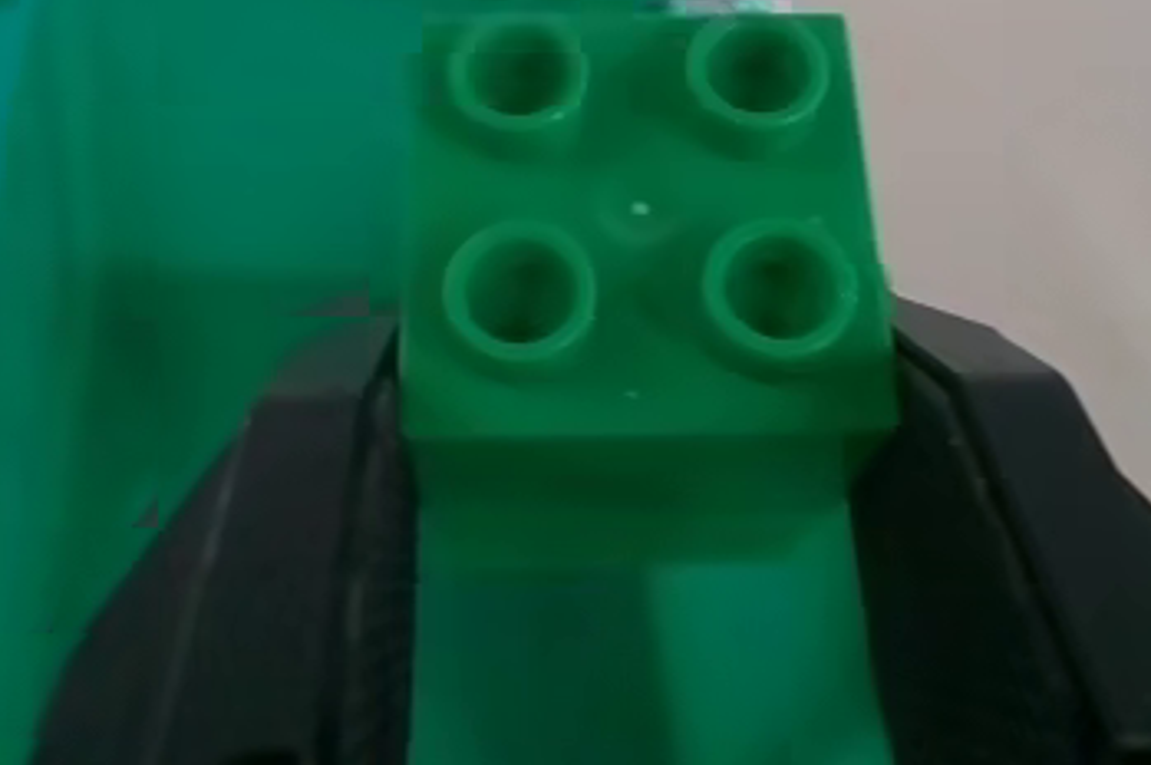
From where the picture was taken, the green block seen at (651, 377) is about 8 cm away.
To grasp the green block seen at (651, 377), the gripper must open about 3 cm.
